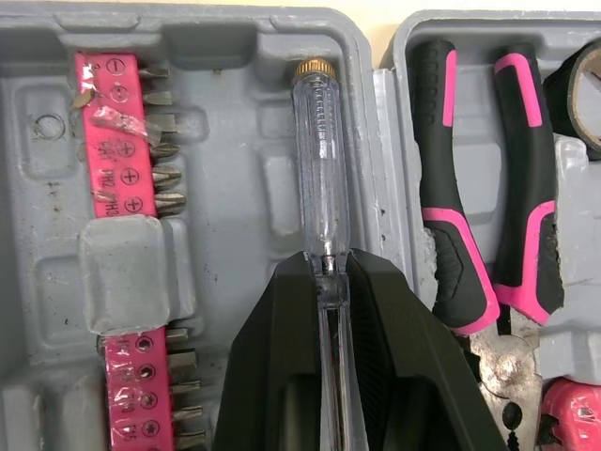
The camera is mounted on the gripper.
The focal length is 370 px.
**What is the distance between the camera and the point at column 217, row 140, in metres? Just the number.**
0.115

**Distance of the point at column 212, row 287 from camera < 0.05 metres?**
no

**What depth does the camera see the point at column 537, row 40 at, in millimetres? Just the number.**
129

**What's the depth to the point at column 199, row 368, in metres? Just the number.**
0.111

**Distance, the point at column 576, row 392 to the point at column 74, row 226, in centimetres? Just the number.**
18.1

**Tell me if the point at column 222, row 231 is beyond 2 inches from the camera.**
yes

